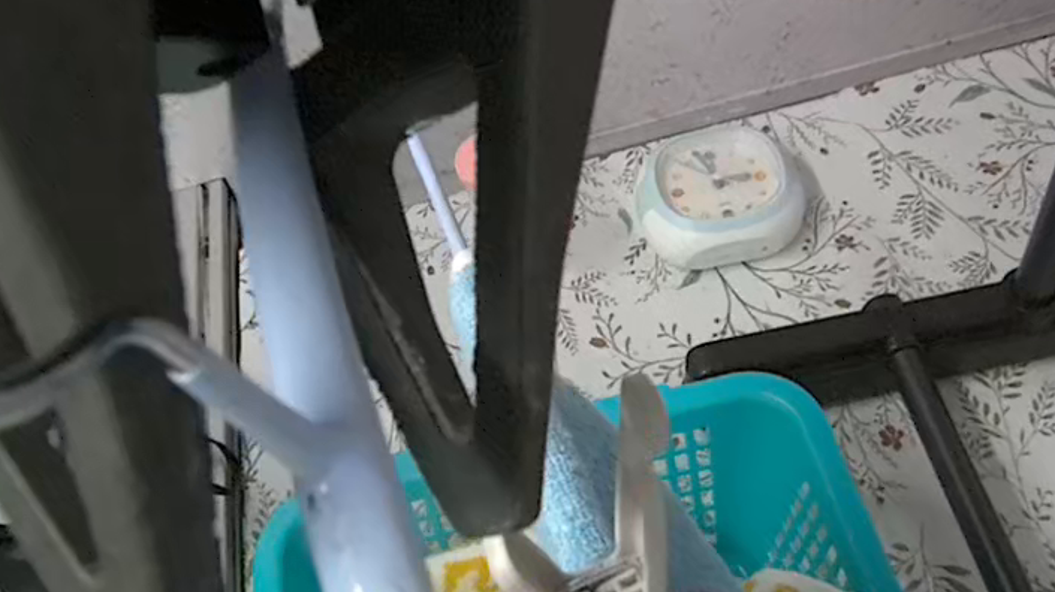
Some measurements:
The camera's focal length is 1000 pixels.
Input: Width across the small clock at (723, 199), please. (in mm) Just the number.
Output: 117
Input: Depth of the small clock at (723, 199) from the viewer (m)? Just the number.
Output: 0.651
